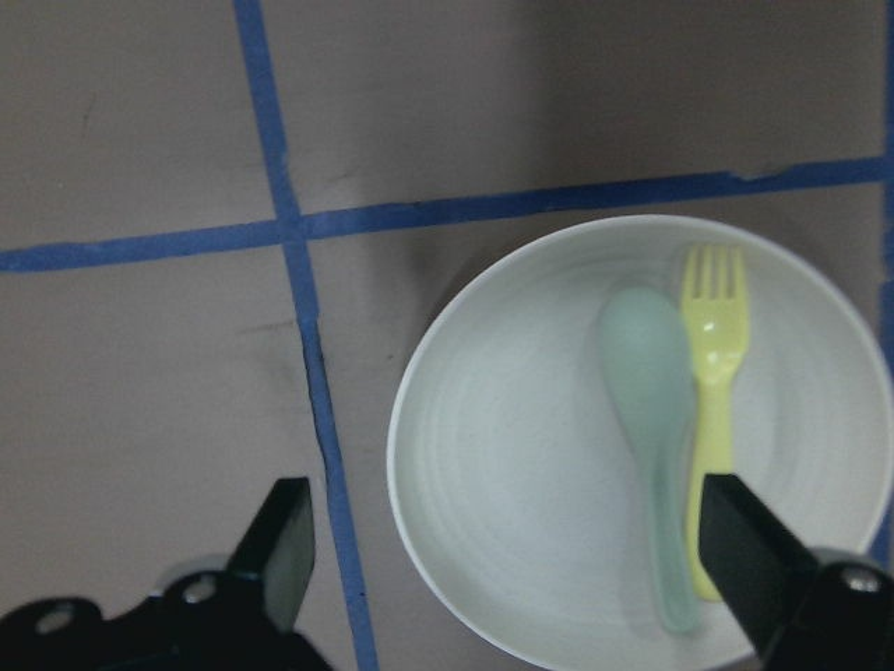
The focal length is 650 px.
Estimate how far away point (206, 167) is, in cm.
24.9
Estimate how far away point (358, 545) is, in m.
0.30
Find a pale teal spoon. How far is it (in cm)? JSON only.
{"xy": [644, 345], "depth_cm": 26.8}
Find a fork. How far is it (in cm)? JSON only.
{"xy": [715, 287], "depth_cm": 25.0}
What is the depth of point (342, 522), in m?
0.29
